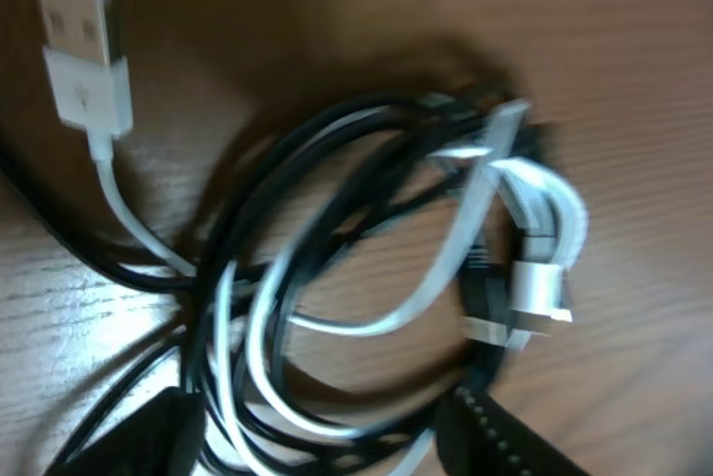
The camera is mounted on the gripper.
[INFO] lateral and vertical end effector move to the white USB plug at 86,61: Left: 4.8 cm, then up: 6.5 cm.
[INFO] the white USB plug at 86,61 distance to camera: 9.6 cm.
